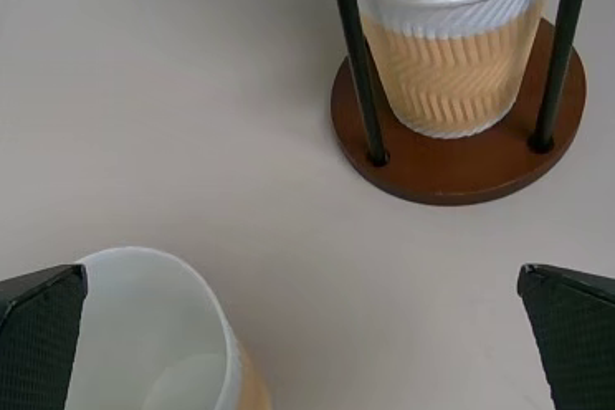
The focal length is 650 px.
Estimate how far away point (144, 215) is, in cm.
30.6
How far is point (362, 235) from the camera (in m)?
0.272
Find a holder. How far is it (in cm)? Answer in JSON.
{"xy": [483, 167], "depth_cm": 26.3}
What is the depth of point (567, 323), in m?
0.091
